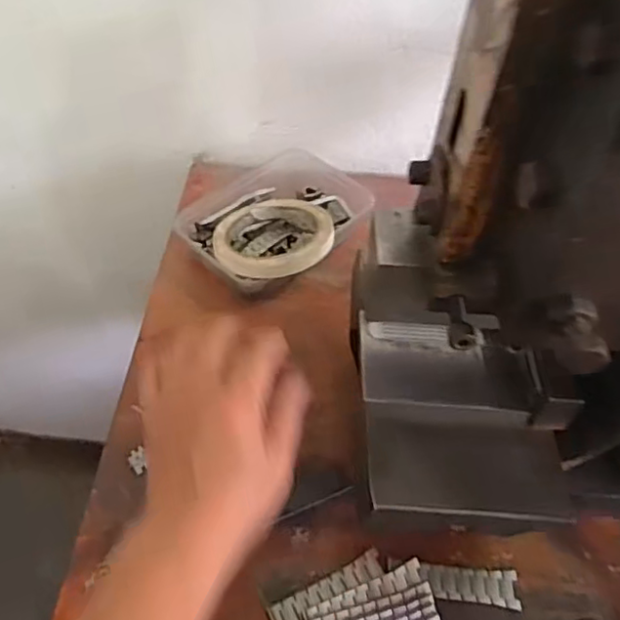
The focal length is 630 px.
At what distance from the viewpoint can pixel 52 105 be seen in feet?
2.015

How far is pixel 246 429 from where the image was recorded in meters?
0.315

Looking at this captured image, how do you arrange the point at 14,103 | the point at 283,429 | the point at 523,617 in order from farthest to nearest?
the point at 14,103 → the point at 523,617 → the point at 283,429

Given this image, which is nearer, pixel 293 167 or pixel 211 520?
pixel 211 520

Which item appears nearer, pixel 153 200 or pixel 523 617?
pixel 523 617

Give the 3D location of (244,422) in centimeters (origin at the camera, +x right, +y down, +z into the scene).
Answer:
(-3.4, 5.6, 31.6)

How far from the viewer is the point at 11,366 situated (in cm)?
112.2

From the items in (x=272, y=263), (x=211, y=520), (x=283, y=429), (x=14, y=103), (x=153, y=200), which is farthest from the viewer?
(x=153, y=200)

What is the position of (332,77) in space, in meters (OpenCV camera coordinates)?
(0.020, -0.225, 0.606)

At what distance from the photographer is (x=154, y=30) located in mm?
575

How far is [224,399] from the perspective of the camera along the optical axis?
32.1 centimetres

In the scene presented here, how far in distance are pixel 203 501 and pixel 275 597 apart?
0.130 metres

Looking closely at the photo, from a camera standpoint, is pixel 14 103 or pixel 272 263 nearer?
pixel 272 263

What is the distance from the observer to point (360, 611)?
1.283ft

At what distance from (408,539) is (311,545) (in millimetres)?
64

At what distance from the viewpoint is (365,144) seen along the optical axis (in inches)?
25.50

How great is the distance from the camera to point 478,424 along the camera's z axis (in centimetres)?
38.9

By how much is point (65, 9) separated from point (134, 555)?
19.25 inches

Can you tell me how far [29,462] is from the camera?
3.920 ft

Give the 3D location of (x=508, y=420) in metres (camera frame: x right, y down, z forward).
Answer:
(0.116, 0.065, 0.391)

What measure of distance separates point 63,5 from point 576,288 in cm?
51.9

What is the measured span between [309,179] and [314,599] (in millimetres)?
377
